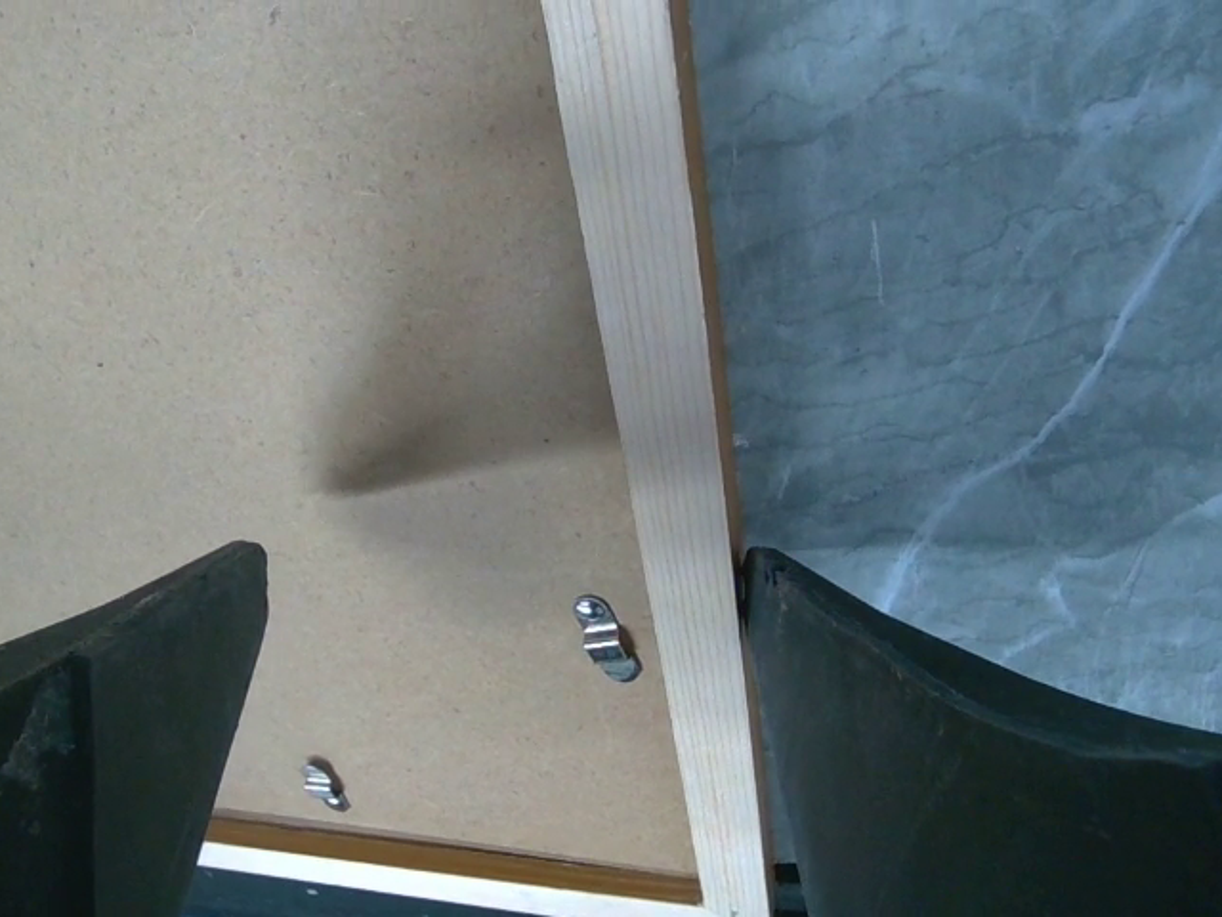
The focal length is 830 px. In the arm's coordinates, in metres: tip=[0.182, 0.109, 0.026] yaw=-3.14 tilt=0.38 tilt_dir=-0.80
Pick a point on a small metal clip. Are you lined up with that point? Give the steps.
Small metal clip: at (323, 784)
Where the gripper would land: (515, 527)
Gap right in the picture ≈ -0.054 m
Gap up in the picture ≈ -0.100 m
Picture right, in the arm's axes = (cos(yaw), sin(yaw)) = (cos(-3.14), sin(-3.14)) = (-1.000, -0.002)
Picture up, in the arm's axes = (-sin(yaw), cos(yaw)) = (0.002, -1.000)
Move = gap right · picture right + gap up · picture up = -0.054 · (-1.000, -0.002) + (-0.100) · (0.002, -1.000) = (0.054, 0.100) m
Goal = tip + move = (0.182, 0.109) + (0.054, 0.100) = (0.236, 0.209) m
Length of the move = √(0.054² + 0.100²) = 0.114 m
Lined up (within 0.02 m)? 0.114 ≥ 0.02, so no
